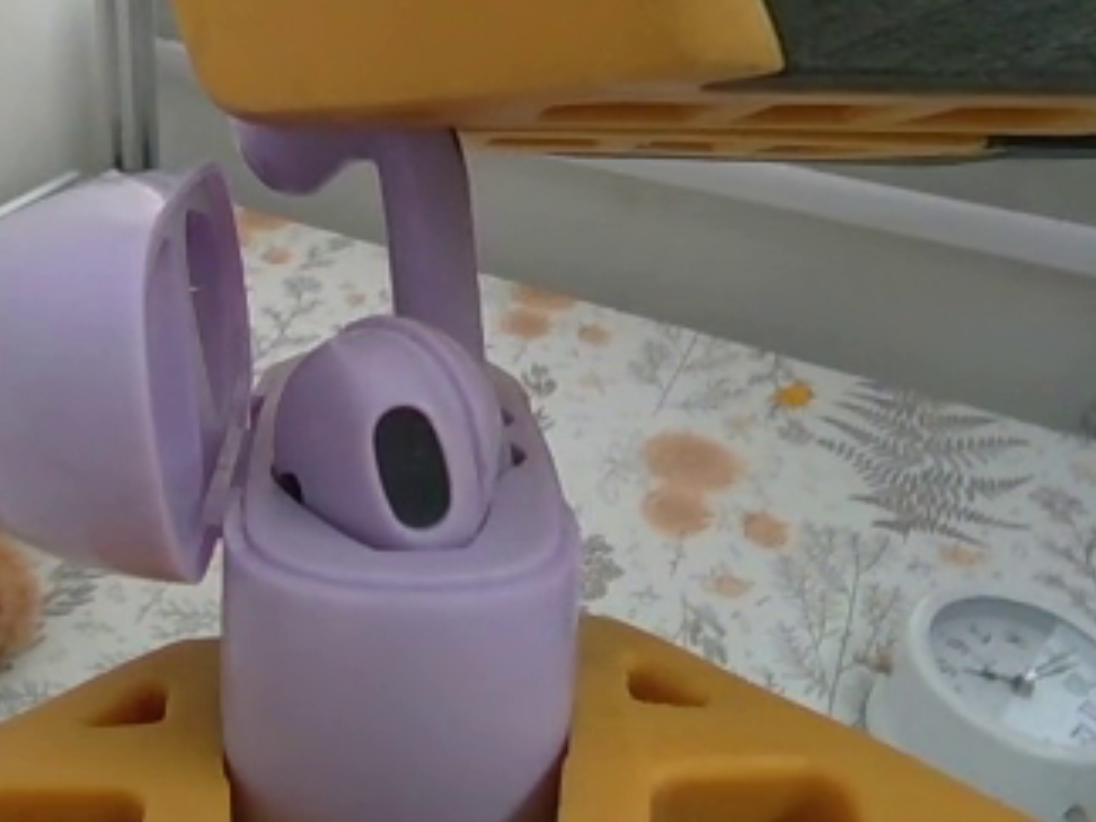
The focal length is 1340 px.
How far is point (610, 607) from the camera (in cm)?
53.7
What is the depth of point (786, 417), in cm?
66.6
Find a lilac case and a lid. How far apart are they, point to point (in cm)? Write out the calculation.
Lilac case: at (397, 634), depth ≈ 6.7 cm
Lid: at (76, 367), depth ≈ 7.0 cm
Difference in the image plane ≈ 2.1 cm
Depth difference = 7.0 − 6.7 = 0.3 cm
Distance = √(difference in the image plane² + depth difference²) = √(2.1² + 0.3²) = 2.1 cm
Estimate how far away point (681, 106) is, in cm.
8.2
